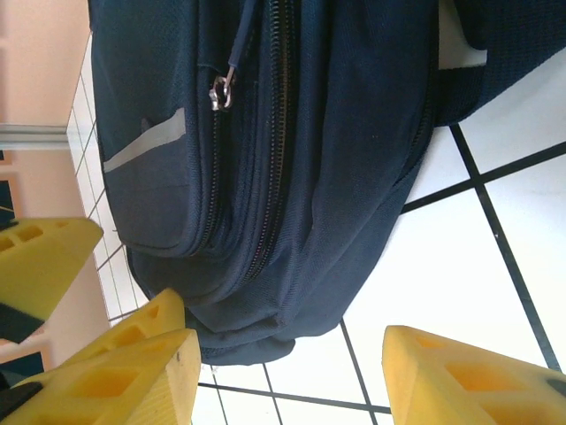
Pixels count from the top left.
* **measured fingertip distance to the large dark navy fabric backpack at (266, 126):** 0.076 meters
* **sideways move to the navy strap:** Right 0.075 meters
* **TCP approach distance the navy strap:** 0.059 meters
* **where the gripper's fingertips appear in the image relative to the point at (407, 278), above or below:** Below
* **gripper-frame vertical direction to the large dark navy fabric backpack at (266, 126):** Up
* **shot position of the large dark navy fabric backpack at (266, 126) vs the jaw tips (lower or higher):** Higher
